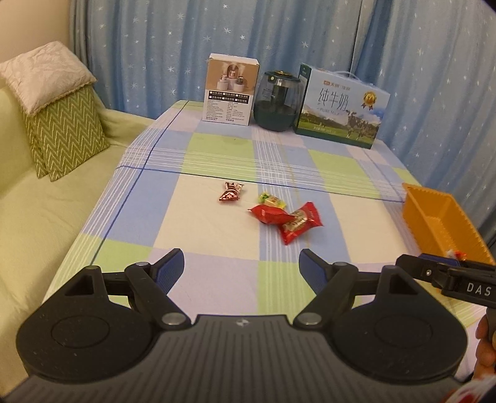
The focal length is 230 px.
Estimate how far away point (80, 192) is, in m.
0.786
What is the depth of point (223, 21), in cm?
74.8
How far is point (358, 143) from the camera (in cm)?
66.9
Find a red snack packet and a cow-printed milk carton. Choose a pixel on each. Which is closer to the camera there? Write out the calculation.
Red snack packet: at (307, 219), depth ≈ 32.9 cm
Cow-printed milk carton: at (341, 108), depth ≈ 60.4 cm
Comparison: 32.9 < 60.4
Closer: red snack packet
